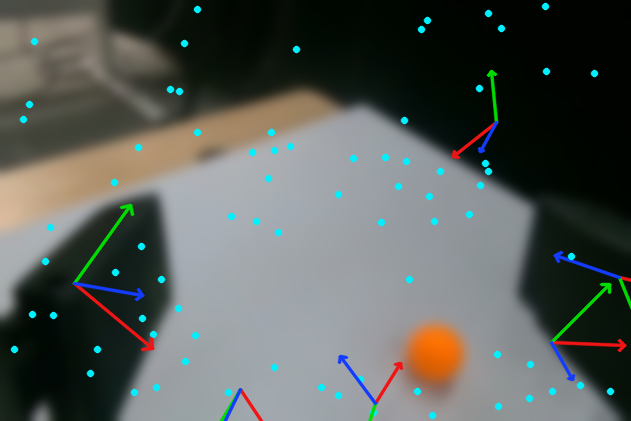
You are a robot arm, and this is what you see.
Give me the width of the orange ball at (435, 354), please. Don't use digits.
four centimetres

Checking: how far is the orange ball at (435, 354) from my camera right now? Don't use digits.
thirty-three centimetres

